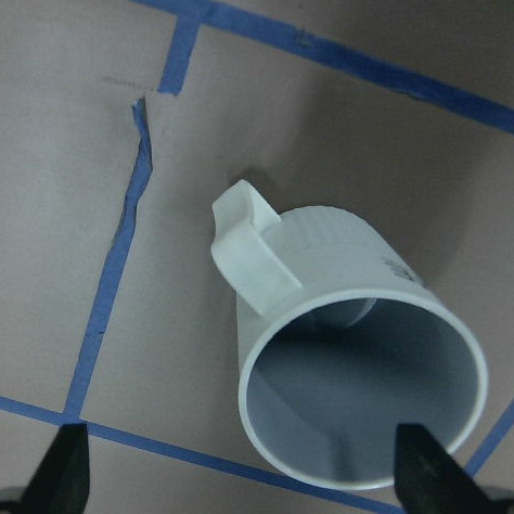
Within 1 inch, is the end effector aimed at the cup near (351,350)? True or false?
False.

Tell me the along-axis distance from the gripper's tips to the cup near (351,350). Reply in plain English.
The forward distance from the fingertips along the tool axis to the cup near (351,350) is 2.5 inches.

